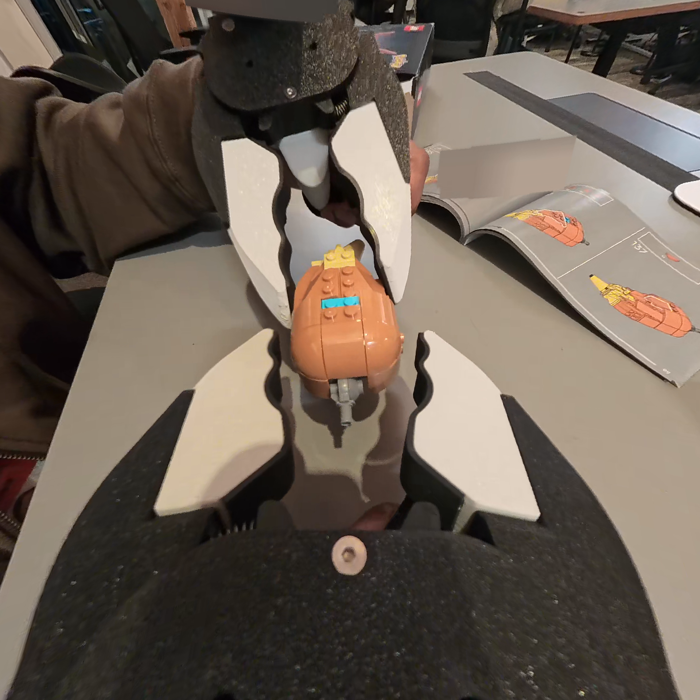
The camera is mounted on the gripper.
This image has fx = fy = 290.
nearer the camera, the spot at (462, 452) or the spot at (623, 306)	The spot at (462, 452).
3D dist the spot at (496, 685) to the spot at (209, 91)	21.2 cm.
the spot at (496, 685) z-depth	3.8 cm.
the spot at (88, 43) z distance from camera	117.5 cm.
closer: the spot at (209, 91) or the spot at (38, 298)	The spot at (209, 91).
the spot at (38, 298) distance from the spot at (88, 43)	169.0 cm.
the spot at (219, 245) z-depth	29.5 cm.
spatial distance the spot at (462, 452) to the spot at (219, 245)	30.2 cm.
